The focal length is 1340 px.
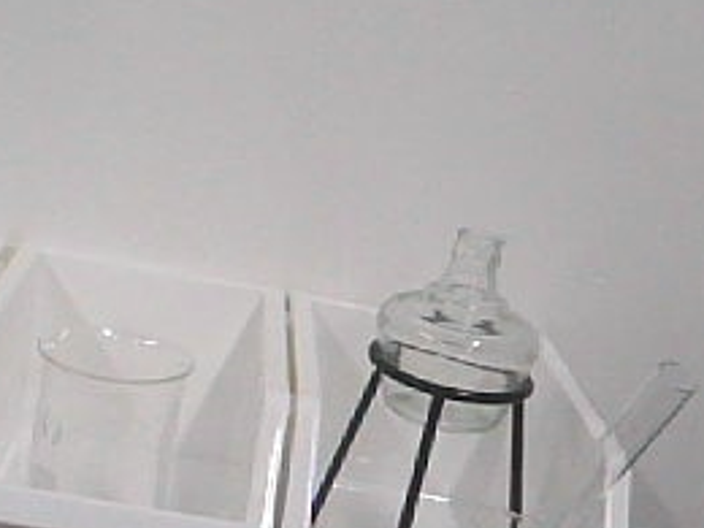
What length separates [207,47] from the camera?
0.735 metres

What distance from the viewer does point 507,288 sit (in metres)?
0.785

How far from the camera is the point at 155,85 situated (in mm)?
739

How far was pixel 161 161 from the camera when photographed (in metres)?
0.750

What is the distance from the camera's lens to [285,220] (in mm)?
764

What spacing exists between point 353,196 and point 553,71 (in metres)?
0.129

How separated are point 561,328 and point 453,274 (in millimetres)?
176

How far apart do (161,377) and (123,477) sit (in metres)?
0.061

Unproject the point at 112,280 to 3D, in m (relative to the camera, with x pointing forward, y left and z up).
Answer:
(0.755, 0.136, -0.009)

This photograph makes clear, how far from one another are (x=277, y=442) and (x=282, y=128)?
22.5cm

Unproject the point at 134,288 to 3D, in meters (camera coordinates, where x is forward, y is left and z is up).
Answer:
(0.757, 0.124, -0.014)

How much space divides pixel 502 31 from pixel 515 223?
0.109 metres

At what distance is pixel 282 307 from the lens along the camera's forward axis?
2.433 ft

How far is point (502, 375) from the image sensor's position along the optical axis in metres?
0.620

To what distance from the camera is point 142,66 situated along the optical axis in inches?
28.96

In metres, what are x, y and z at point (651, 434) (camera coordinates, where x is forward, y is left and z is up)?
(0.589, -0.129, -0.074)

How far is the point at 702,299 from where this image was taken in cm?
79.2
